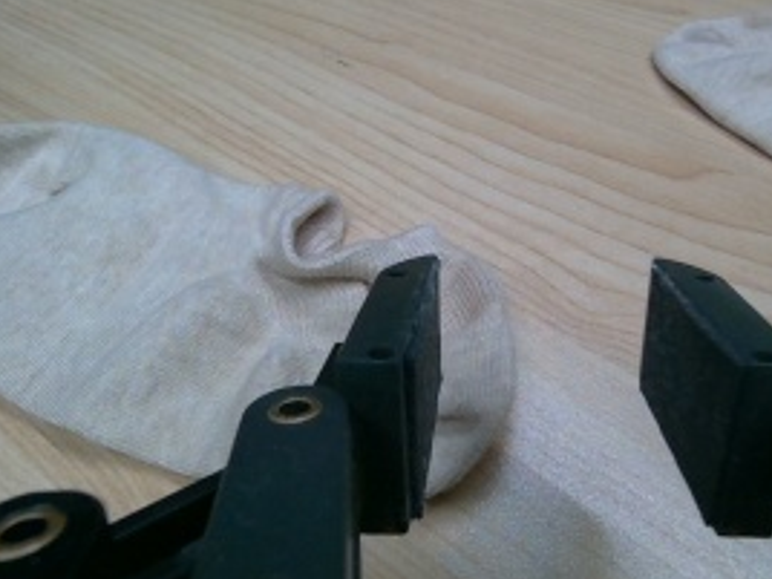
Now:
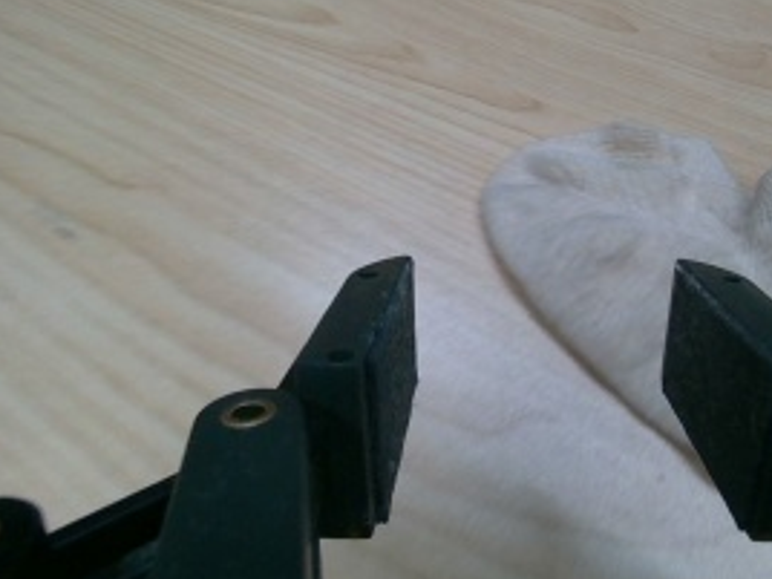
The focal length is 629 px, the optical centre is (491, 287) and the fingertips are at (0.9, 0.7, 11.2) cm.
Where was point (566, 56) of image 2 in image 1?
out of view
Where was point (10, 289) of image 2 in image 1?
[311, 89]
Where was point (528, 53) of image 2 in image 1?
out of view
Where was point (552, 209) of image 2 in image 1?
[711, 52]
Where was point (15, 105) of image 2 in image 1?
[296, 0]
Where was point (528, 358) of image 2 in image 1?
[701, 140]
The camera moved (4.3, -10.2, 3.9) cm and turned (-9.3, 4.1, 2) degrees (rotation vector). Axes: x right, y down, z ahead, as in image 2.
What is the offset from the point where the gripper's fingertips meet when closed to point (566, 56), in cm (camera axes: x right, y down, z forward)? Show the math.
In image 1: out of view, so can't triangulate
Estimated depth ≈ 22.4 cm
Right of the camera = (x − centre x) × depth / focal length = (566 − 491) × 22.4 / 629 = 2.7 cm
Down from the camera = (y − centre y) × depth / focal length = (56 − 287) × 22.4 / 629 = -8.2 cm
Offset = (right, down, depth) − fingertips = (2.7, -8.2, 22.4) − (0.9, 0.7, 11.2) = (1.8, -8.9, 11.2) cm
Is that point where the fingertips would close? no
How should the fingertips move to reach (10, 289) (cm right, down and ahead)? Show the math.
In image 1: (311, 89)
Lens distortion: small
With the camera's turn undone = (311, 89) rotated by (9.3, -4.1, -2) degrees = (237, -29)
Disparity in y = -29 − 289 = -318 px
Pixels from centre = -29 − 287 = -316 px
Depth = (focal length × move down − pixels from centre × move ahead) / disparity = (629 × (-10.2) − (-316) × 3.9) / (-318) = (-6415.8 − (-1232.4)) / (-318) = -5183.4 / (-318) = 16.3 cm
Right of the camera = (x − centre x) × depth / focal length = (10 − 491) × 16.3 / 629 = -12.5 cm
Down from the camera = (y − centre y) × depth / focal length = (289 − 287) × 16.3 / 629 = 0.1 cm
Offset = (right, down, depth) − fingertips = (-12.5, 0.1, 16.3) − (0.9, 0.7, 11.2) = (-13.4, -0.6, 5.1) cm
Is that point where the fingertips would close? no
